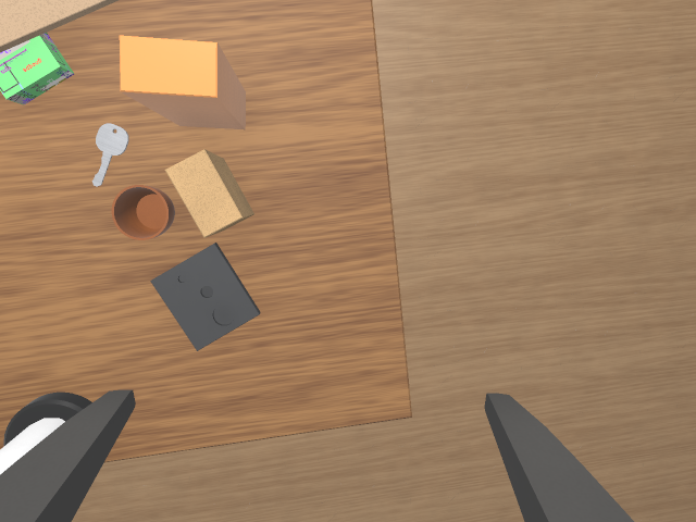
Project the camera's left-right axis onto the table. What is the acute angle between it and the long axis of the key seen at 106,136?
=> 67°
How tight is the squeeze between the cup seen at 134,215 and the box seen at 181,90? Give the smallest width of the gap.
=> 2.3 inches
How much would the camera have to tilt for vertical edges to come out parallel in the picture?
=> 81°
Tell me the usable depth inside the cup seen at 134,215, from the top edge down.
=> 1.5 inches
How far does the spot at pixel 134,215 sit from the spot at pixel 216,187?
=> 4.8 inches
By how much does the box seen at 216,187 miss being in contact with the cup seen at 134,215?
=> 0.9 inches
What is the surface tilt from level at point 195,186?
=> 0°
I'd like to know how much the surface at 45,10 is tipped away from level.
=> 13°
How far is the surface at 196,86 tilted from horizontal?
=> 0°
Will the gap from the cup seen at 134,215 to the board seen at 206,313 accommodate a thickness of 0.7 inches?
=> yes
